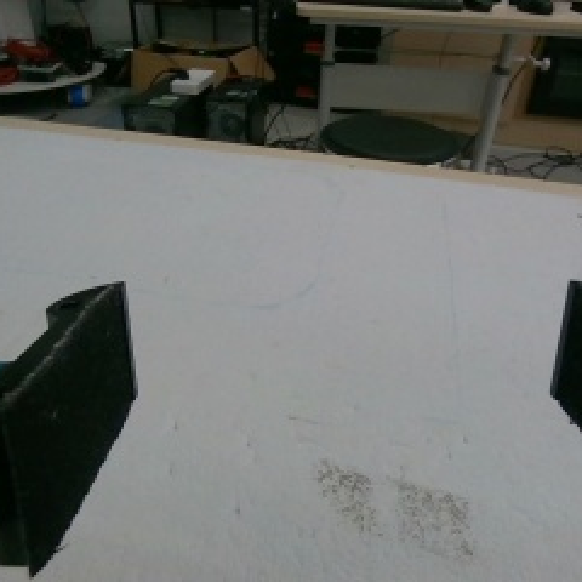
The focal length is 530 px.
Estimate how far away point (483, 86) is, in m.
1.809
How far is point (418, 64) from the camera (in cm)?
242.9
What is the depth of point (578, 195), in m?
0.447
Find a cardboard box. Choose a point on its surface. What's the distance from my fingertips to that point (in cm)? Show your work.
Where the fingertips would meet: pixel (330, 329), depth ≈ 11.2 cm
Cardboard box: pixel (241, 61), depth ≈ 251.1 cm
Ahead = object depth − fingertip depth = 251.1 − 11.2 = 239.9 cm
Right of the fingertips ≈ -23.2 cm
Down from the fingertips ≈ -110.6 cm
Straight-line distance = √(ahead² + right² + down²) = √(239.9² + (-23.2)² + (-110.6)²) = 265.2 cm
